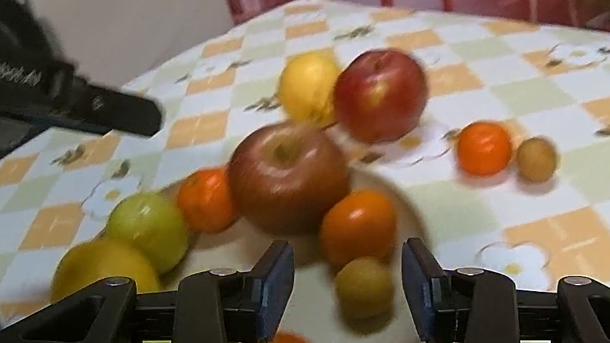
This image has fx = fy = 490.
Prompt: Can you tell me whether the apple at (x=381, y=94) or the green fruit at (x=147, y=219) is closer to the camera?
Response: The green fruit.

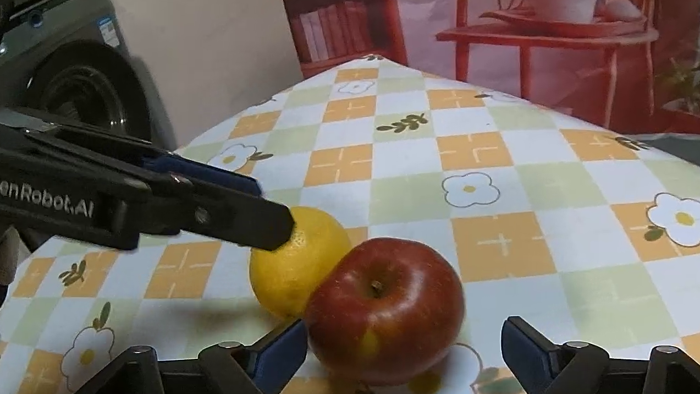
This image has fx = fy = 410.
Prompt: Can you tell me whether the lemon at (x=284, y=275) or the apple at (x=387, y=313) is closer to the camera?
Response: The apple.

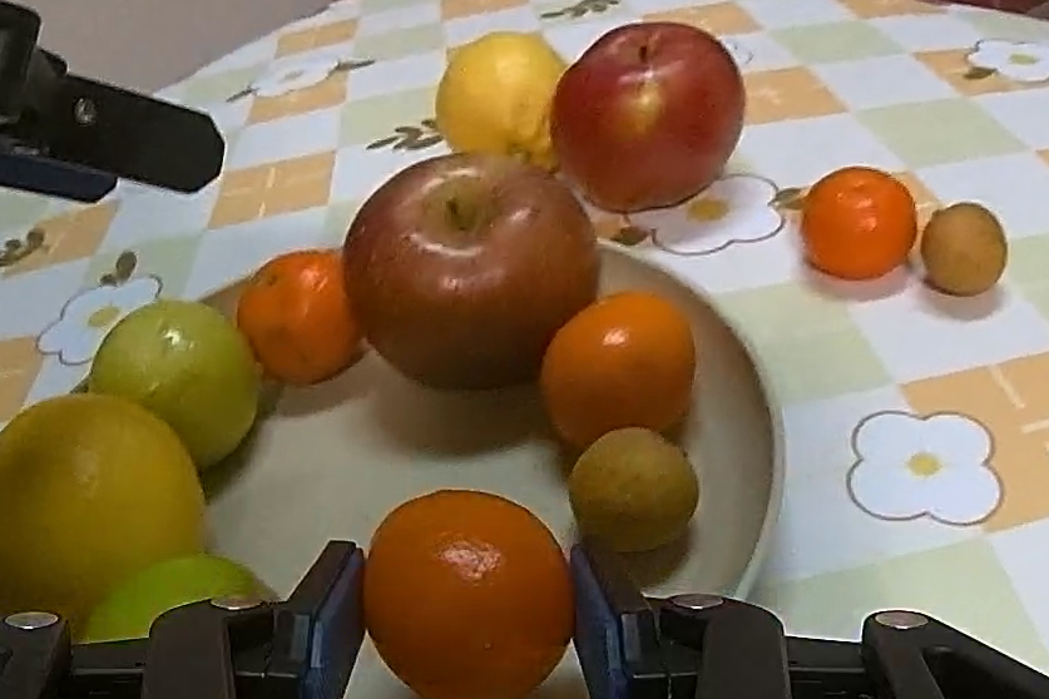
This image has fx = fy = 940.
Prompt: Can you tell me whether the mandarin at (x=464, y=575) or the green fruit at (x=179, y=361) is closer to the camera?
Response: The mandarin.

